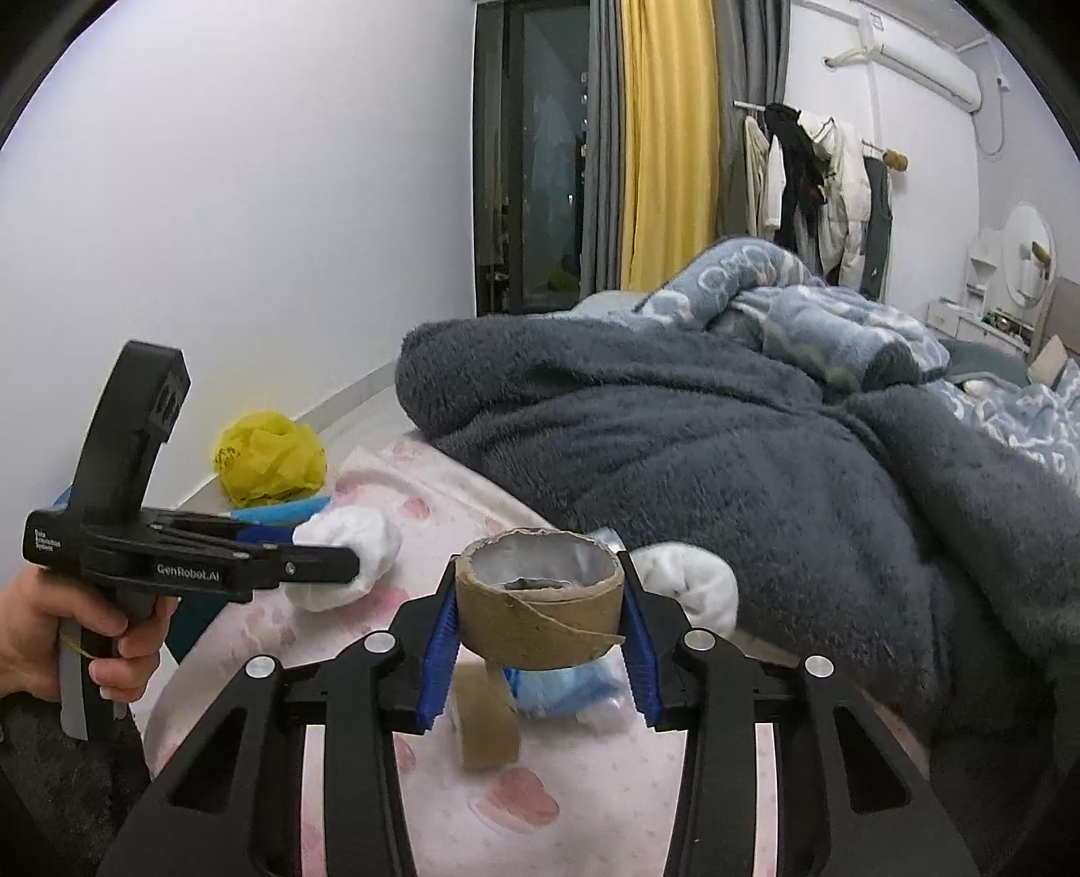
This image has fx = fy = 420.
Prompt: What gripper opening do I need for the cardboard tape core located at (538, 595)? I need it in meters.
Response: ~0.040 m

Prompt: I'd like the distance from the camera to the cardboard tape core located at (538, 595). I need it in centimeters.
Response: ~9.1 cm

